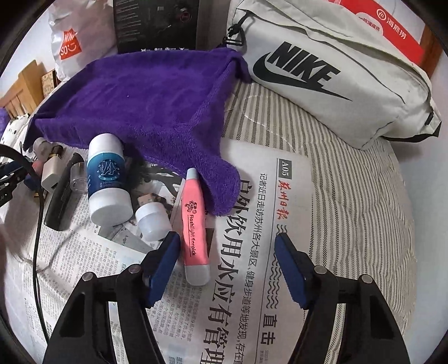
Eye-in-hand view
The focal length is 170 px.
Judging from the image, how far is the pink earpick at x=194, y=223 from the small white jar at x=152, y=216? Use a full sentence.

The distance separating the pink earpick and the small white jar is roughly 30 mm.

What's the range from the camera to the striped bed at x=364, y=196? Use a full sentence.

The striped bed appears at a camera distance of 165 mm.

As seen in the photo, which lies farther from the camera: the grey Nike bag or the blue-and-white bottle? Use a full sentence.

Between the grey Nike bag and the blue-and-white bottle, the object deeper in the scene is the grey Nike bag.

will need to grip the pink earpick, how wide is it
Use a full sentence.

The span of the pink earpick from edge to edge is 16 mm.

